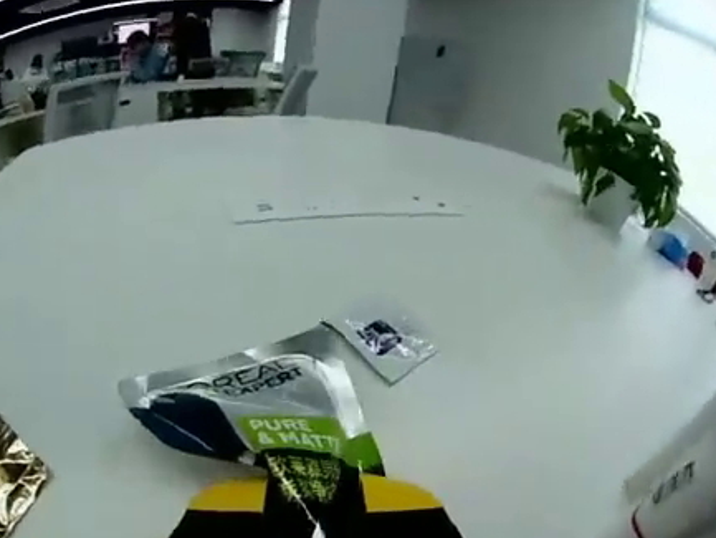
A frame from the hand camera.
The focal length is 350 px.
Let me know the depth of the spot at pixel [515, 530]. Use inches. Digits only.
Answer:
5.0
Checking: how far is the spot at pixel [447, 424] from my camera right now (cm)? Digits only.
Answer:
18.0
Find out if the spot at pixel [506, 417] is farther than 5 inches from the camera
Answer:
yes
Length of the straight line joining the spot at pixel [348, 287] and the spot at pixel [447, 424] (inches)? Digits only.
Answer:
5.1
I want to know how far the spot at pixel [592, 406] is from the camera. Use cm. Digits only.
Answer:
21.2
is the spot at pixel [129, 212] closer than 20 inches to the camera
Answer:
yes
